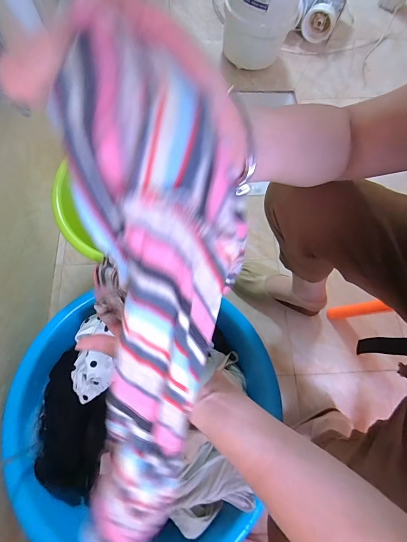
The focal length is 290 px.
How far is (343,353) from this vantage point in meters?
0.77

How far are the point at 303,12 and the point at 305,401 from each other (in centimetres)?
125.9

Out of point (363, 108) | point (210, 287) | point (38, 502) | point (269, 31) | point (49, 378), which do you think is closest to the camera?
point (210, 287)

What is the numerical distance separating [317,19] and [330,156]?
43.62 inches

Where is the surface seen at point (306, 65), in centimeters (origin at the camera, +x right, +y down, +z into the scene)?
(39.2, -77.9, 103.3)

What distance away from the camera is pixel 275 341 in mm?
776

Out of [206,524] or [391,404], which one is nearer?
[206,524]

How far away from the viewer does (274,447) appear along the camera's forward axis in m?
0.28

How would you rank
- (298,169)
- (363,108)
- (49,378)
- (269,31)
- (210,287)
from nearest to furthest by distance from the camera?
(210,287), (298,169), (363,108), (49,378), (269,31)

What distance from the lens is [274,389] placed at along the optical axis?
22.90 inches

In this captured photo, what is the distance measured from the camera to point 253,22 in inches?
31.43

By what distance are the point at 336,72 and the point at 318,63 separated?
0.07 m

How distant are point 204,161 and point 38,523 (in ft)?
2.11

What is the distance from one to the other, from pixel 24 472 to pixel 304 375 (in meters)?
0.61

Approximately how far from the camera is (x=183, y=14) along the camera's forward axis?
0.89 meters

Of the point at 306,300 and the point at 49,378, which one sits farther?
the point at 306,300

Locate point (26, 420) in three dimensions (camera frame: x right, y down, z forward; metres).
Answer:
(-0.323, 0.267, 0.560)

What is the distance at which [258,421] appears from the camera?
29.8cm

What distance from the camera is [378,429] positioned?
0.39 m

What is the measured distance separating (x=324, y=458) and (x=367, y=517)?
4.5cm

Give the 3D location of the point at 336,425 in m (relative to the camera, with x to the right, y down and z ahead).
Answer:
(0.267, 0.303, 0.632)

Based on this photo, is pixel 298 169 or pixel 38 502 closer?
pixel 298 169

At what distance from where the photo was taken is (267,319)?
30.90 inches
